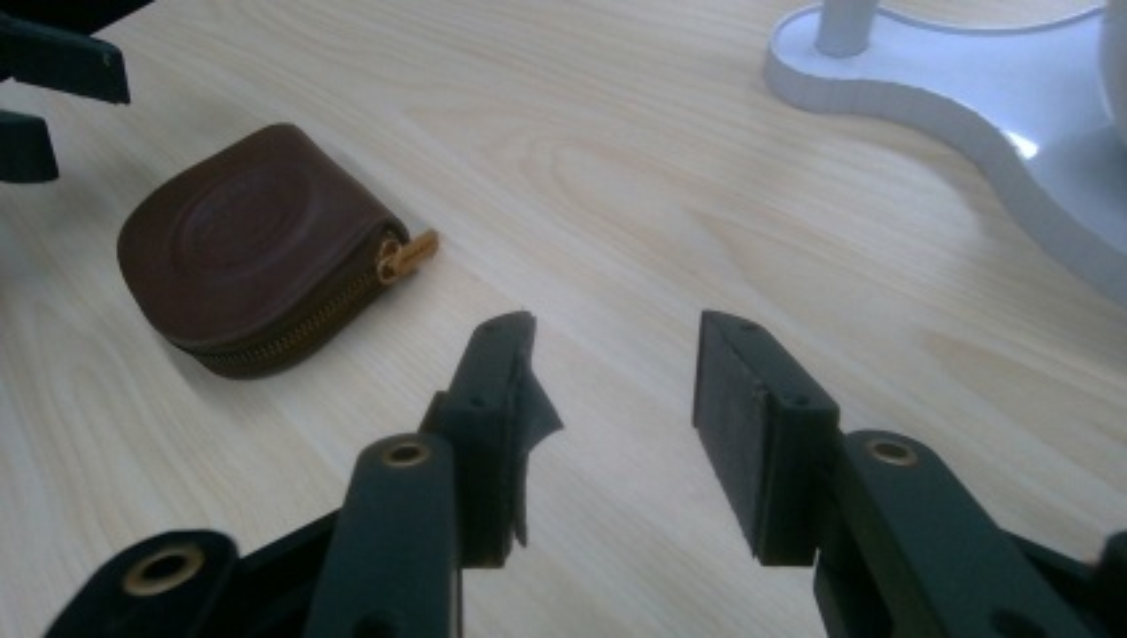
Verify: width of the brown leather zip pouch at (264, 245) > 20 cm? no
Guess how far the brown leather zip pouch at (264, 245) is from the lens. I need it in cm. 20.0 cm
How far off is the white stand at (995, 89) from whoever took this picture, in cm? 20.4 cm
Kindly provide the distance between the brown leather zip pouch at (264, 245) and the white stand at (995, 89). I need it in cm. 26.4 cm
